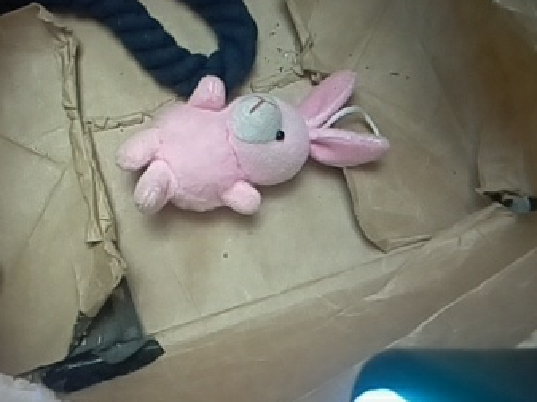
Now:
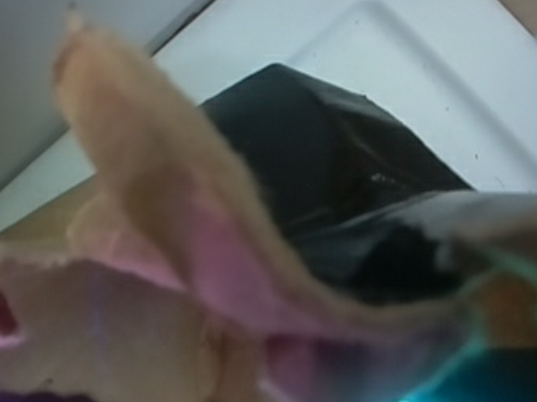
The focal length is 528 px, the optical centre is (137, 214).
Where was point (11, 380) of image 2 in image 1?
out of view
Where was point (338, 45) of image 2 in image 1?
out of view
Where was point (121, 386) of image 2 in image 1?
out of view
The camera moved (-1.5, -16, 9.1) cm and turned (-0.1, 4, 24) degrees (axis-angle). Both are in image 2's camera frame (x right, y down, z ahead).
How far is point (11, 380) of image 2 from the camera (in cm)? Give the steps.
Match in image 1: out of view, so can't triangulate
Estimated depth ~ 14.3 cm
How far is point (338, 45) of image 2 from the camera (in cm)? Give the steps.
Match in image 1: out of view, so can't triangulate
Estimated depth ~ 15.2 cm
